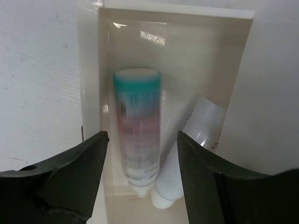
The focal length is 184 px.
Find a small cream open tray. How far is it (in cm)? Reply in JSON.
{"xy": [177, 42], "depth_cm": 19.8}
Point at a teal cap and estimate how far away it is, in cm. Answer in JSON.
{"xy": [137, 85], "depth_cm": 15.2}
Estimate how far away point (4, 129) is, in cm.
21.3
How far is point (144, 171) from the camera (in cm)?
19.4
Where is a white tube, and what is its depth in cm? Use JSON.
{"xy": [171, 175], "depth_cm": 21.4}
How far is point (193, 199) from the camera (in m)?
0.097
